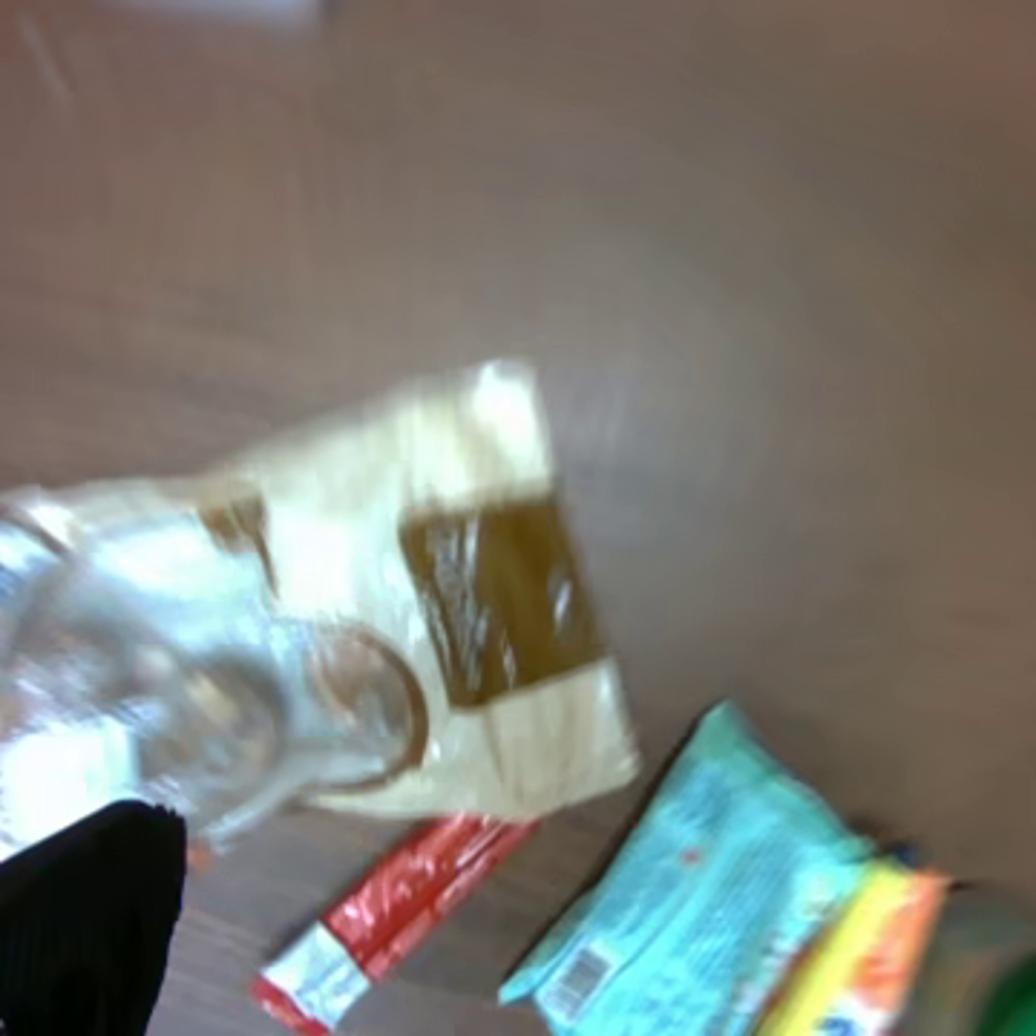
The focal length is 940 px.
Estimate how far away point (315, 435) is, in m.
0.348
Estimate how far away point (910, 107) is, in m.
0.387
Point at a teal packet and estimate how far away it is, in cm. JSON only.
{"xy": [660, 959], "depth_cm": 33.0}
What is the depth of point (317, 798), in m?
0.338
